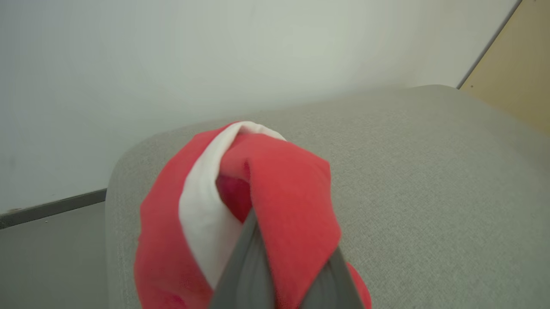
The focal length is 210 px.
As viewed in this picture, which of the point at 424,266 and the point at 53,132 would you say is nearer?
the point at 424,266

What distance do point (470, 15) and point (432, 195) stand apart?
864mm

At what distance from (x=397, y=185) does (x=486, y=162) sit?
222 millimetres

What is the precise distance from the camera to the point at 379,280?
7.97 inches

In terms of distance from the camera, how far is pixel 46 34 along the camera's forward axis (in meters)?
0.322

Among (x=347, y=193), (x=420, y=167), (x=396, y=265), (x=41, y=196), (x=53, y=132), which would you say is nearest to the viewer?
(x=396, y=265)

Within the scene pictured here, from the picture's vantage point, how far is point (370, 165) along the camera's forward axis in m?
0.307

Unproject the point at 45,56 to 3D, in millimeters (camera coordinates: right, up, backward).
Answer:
(-395, 199, -342)

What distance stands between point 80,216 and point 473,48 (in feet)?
5.128

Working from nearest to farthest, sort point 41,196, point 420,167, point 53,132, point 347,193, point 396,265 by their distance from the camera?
point 396,265 → point 347,193 → point 420,167 → point 53,132 → point 41,196

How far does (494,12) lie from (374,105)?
84.6 centimetres

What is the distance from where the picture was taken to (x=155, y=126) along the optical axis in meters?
0.526

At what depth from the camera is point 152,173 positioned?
263 mm

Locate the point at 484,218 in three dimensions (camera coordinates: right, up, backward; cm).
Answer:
(28.0, -6.2, -27.5)

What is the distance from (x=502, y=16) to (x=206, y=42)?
1.171 m

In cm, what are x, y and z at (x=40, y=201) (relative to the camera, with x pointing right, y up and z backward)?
(-60.3, -7.5, -51.9)

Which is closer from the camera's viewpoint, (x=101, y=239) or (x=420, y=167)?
(x=420, y=167)

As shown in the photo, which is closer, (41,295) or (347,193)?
(347,193)

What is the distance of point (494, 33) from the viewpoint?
0.840m

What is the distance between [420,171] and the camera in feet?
1.027

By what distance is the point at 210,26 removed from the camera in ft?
1.382

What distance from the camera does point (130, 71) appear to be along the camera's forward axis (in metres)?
0.418

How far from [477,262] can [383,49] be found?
0.654 metres
